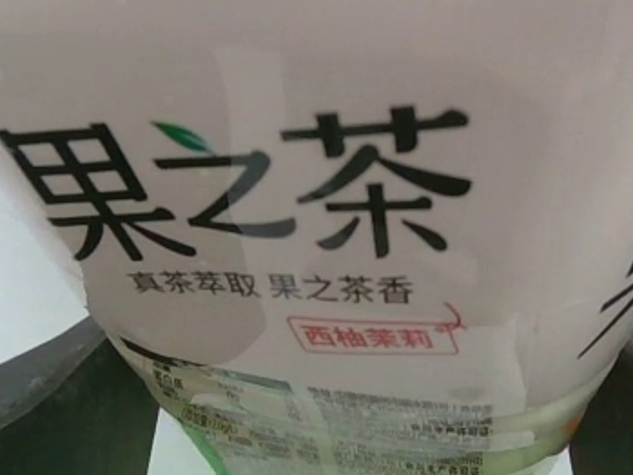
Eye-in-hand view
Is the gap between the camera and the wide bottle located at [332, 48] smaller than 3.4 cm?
No.

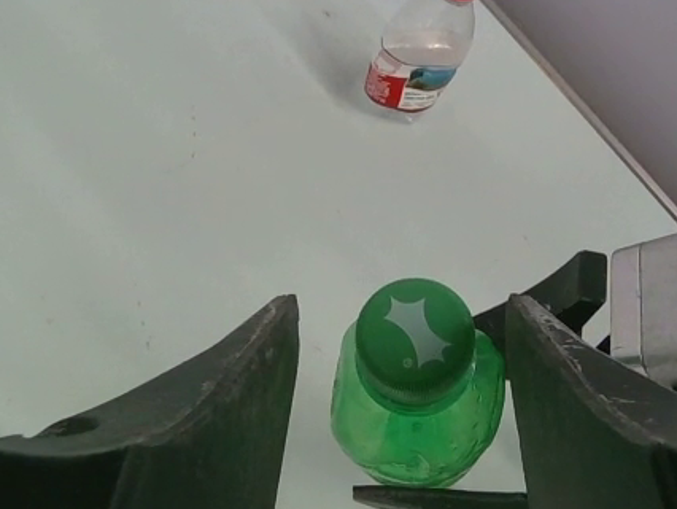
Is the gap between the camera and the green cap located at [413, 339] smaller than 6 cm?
No.

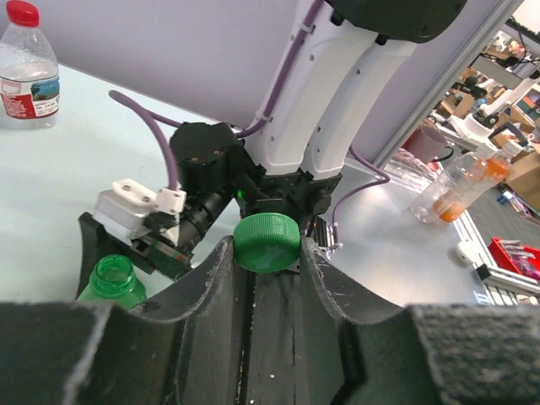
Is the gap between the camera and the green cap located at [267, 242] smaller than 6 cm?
No.

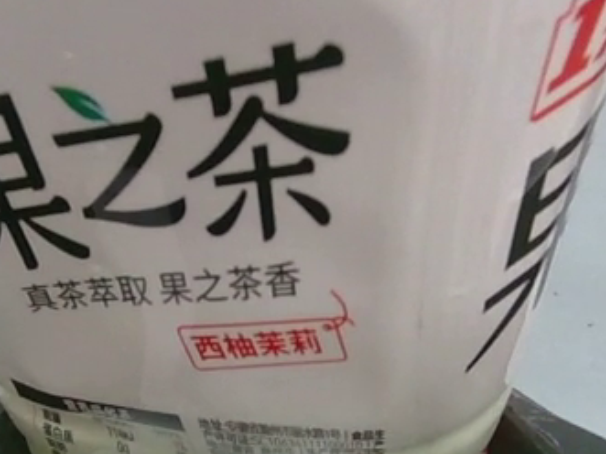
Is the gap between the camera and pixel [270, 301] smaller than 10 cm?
Yes.

